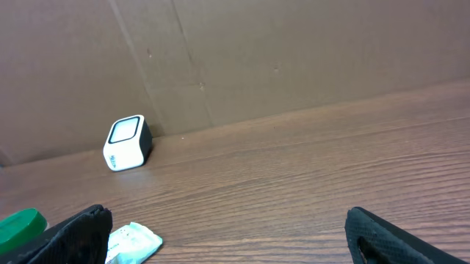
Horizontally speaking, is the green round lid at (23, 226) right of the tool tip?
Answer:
No.
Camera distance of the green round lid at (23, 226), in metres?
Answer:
0.311 m.
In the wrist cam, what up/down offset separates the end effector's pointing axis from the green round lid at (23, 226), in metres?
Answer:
Down: 0.172 m.
